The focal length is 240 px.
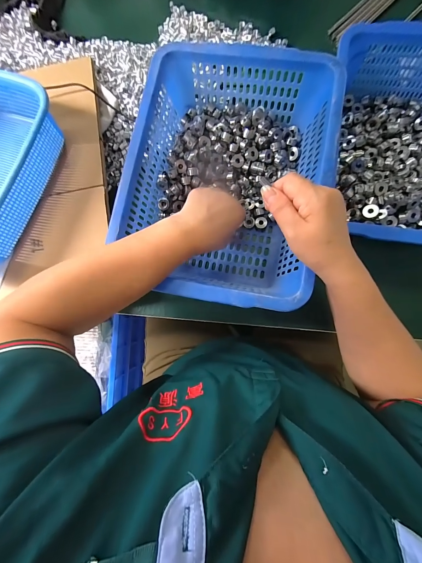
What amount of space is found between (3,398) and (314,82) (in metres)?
0.514

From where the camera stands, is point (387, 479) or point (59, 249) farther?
point (59, 249)

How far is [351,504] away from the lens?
14.9 cm

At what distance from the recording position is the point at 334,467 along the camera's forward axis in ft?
0.539

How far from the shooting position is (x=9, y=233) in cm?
35.2

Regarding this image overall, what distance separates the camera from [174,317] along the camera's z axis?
16.74 inches

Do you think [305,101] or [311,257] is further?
[305,101]

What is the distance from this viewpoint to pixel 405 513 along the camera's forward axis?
0.161m

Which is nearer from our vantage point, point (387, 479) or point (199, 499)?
point (199, 499)

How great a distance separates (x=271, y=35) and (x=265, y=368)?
0.595 metres

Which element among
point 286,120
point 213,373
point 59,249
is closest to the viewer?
point 213,373

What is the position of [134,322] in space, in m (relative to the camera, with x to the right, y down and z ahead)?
(-0.272, 0.145, 0.870)

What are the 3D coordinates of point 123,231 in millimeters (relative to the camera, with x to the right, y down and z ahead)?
(-122, -70, 342)

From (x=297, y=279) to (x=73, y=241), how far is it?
32.6 cm

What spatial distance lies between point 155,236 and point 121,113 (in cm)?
30.7

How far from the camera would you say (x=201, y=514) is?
136 millimetres

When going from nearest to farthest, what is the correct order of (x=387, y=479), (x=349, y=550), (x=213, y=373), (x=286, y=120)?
(x=349, y=550) < (x=387, y=479) < (x=213, y=373) < (x=286, y=120)

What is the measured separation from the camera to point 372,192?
35.8cm

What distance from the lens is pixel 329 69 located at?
33.2cm

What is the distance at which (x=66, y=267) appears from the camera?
266 mm

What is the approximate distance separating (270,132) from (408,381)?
0.386 metres

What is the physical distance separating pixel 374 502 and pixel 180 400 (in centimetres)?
15.4

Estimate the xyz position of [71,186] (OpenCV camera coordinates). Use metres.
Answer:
(-0.225, -0.152, 0.394)
